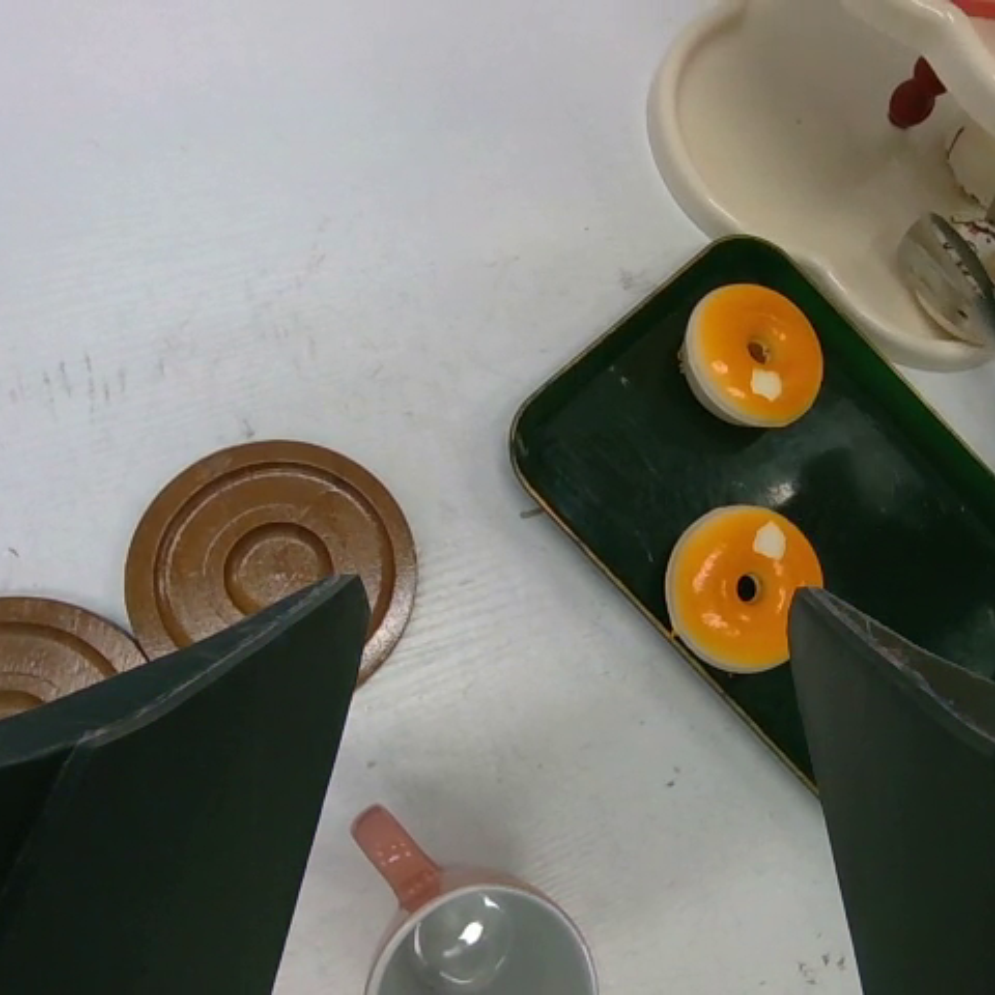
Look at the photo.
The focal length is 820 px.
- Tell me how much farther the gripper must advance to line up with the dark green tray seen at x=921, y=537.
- Approx. 16.7 centimeters
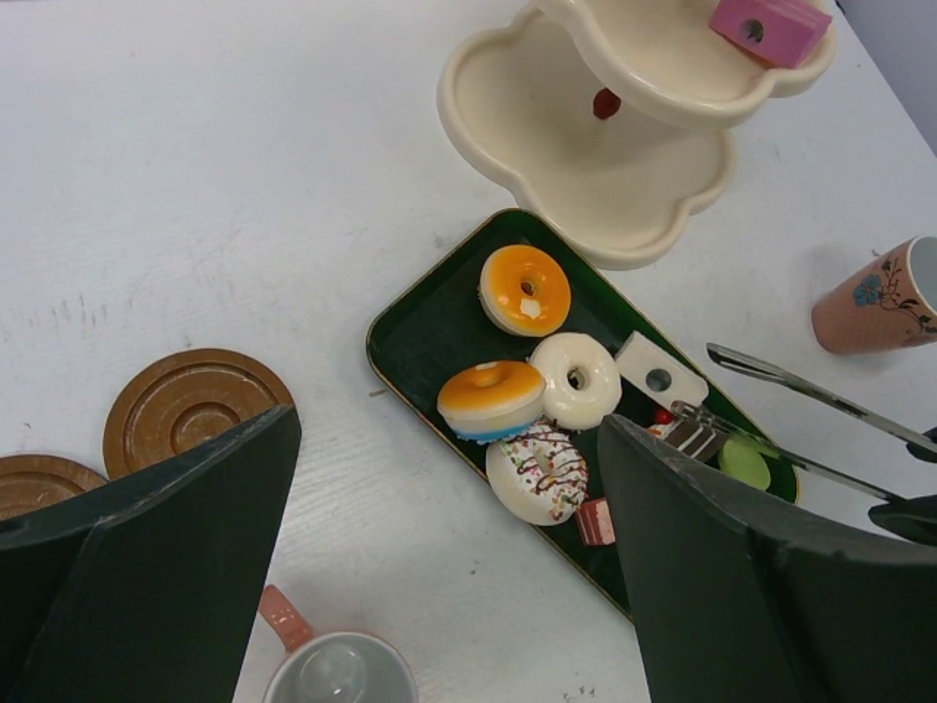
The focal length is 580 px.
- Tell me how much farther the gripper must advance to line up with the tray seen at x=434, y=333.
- Approx. 19.2 centimeters
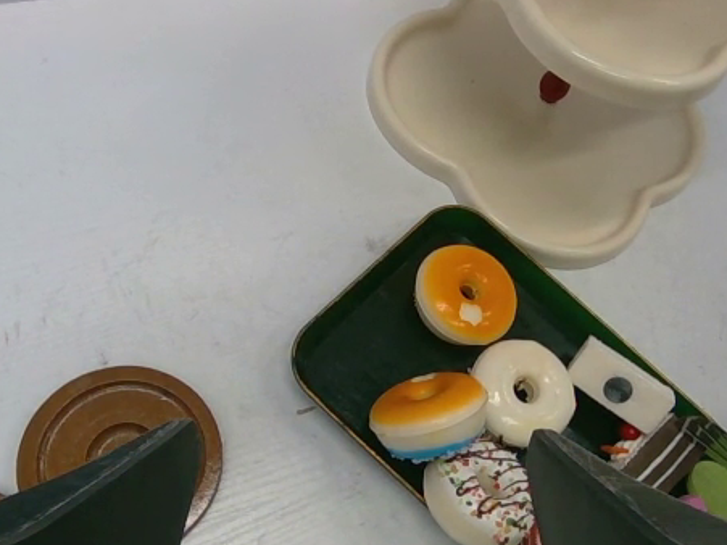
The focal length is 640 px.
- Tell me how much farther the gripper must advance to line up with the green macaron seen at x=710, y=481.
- Approx. 12.7 centimeters
